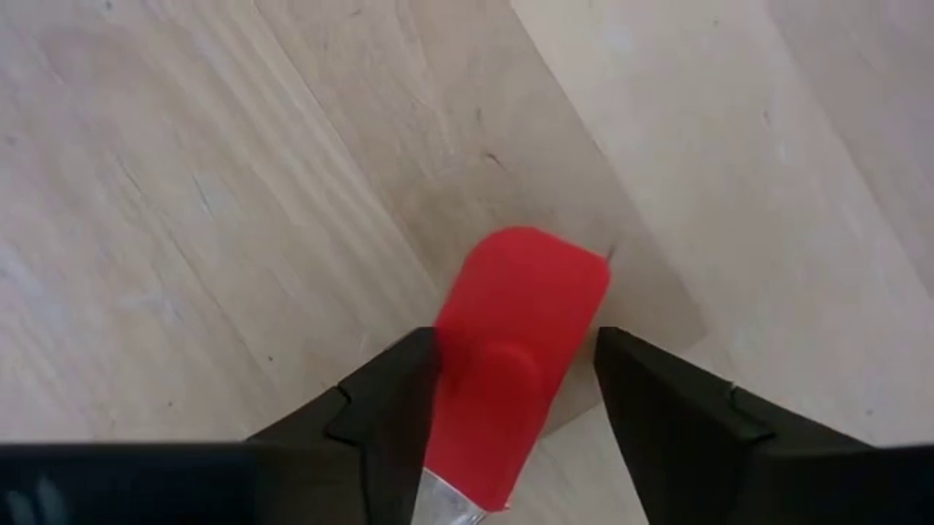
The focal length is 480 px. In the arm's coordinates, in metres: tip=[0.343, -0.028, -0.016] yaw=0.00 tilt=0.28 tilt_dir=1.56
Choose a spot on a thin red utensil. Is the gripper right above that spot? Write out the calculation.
Thin red utensil: pixel (533, 282)
Spot straight below the gripper: (516, 347)
Error right in the picture ≈ 0.002 m
Error up in the picture ≈ 0.018 m
Picture right, in the arm's axes = (cos(yaw), sin(yaw)) = (cos(0.00), sin(0.00)) = (1.000, 0.000)
Picture up, in the arm's axes = (-sin(yaw), cos(yaw)) = (0.000, 1.000)
Move = error right × picture right + error up × picture up = 0.002 × (1.000, 0.000) + 0.018 × (0.000, 1.000) = (0.002, 0.018) m
Goal = tip + move = (0.343, -0.028) + (0.002, 0.018) = (0.345, -0.010) m
Length of the move = √(0.002² + 0.018²) = 0.018 m
Lined up (within 0.02 m)? 0.018 < 0.02, so yes
